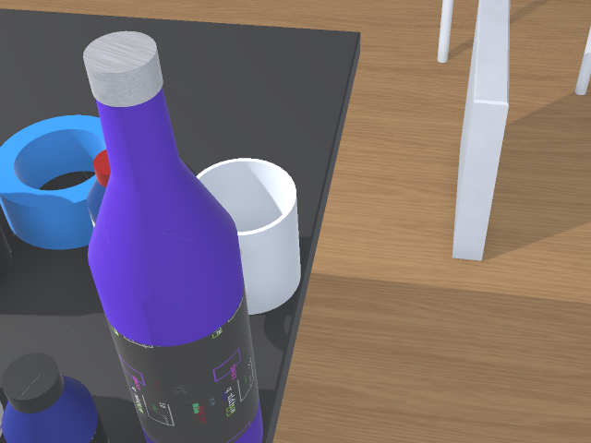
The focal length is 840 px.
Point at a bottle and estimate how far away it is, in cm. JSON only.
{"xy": [167, 264], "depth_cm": 39.3}
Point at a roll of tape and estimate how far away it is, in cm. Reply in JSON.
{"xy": [42, 164], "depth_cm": 72.8}
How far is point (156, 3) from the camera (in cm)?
261.4
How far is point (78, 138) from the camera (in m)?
0.722
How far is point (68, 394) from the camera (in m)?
0.462
